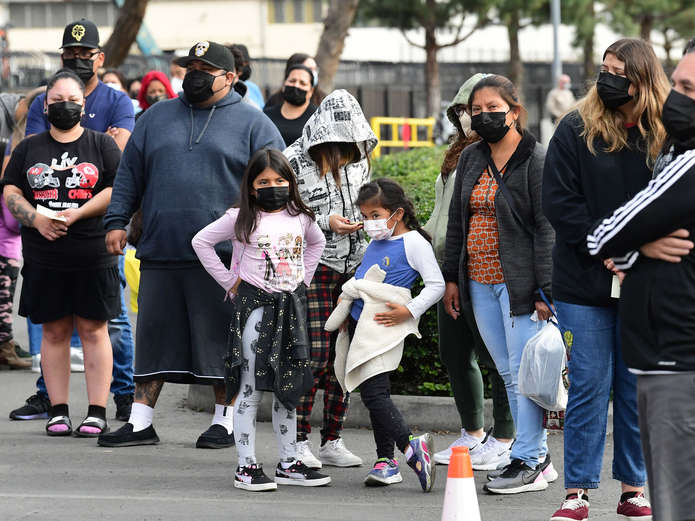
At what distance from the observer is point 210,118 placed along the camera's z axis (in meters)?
12.4

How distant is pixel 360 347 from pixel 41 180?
3.31 meters

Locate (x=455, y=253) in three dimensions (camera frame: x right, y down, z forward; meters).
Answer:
(0.58, -0.04, 11.07)

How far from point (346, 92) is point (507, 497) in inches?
104

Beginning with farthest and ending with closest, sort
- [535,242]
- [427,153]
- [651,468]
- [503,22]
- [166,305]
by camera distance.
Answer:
1. [503,22]
2. [427,153]
3. [166,305]
4. [535,242]
5. [651,468]

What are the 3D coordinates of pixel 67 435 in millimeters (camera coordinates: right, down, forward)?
(-1802, 1128, 13116)

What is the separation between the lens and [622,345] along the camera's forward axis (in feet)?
23.3

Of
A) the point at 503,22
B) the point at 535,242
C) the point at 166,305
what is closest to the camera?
the point at 535,242

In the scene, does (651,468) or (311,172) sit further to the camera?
(311,172)

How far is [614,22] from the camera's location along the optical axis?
6916 centimetres

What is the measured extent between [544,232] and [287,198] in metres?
1.41

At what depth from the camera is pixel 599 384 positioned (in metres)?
9.29

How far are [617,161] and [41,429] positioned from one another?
559 centimetres

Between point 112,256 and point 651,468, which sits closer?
point 651,468

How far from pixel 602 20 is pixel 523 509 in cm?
6027

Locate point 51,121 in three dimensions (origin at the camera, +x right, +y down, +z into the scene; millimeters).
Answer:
(-1886, -886, 12983)

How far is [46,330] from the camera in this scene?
13241 millimetres

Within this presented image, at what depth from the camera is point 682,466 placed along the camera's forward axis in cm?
673

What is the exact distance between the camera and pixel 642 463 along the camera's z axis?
9417 mm

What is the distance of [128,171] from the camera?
41.0ft

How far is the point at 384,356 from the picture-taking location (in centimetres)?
1060

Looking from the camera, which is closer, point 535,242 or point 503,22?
point 535,242

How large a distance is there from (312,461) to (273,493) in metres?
0.68
